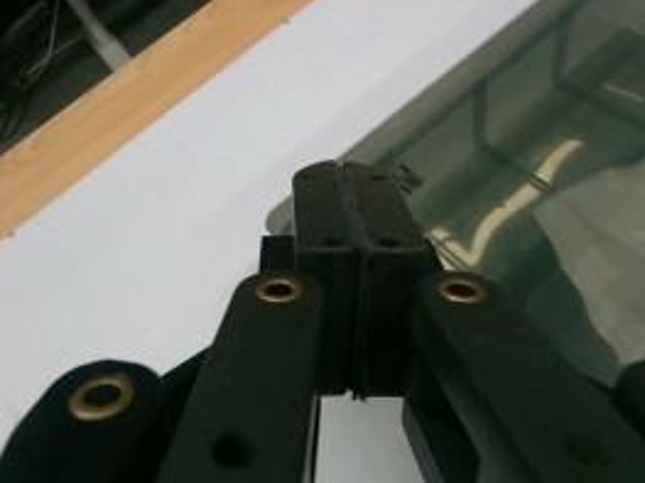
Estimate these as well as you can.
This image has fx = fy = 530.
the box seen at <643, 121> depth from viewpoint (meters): 0.222
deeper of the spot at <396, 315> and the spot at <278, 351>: spot at <396, 315>
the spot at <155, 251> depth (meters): 0.255
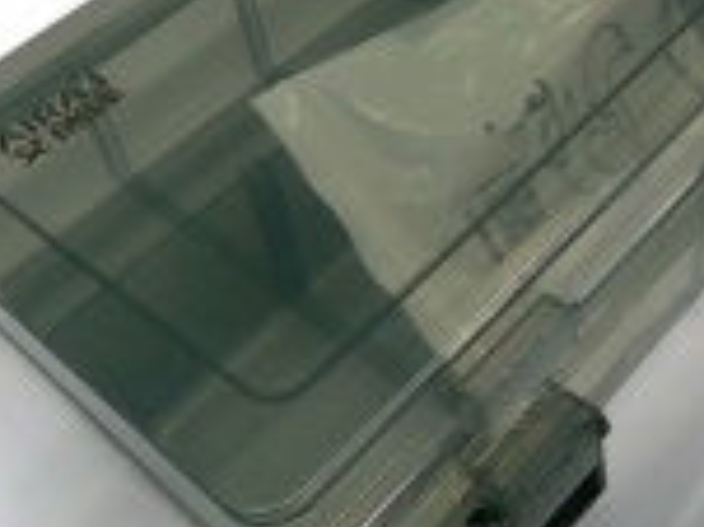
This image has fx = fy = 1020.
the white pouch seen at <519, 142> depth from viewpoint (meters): 0.192
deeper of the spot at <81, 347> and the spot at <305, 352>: spot at <305, 352>
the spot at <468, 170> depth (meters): 0.190
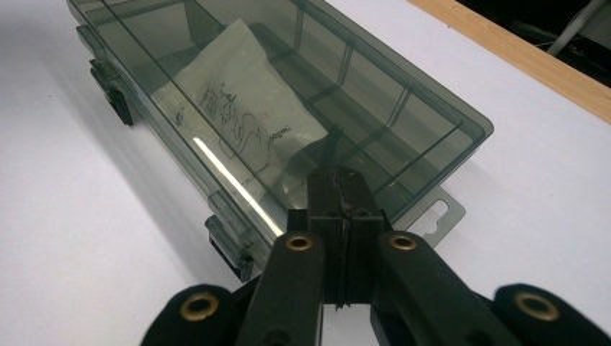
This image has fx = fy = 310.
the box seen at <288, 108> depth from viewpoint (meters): 0.147
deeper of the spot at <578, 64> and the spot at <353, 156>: spot at <578, 64>
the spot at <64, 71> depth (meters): 0.205
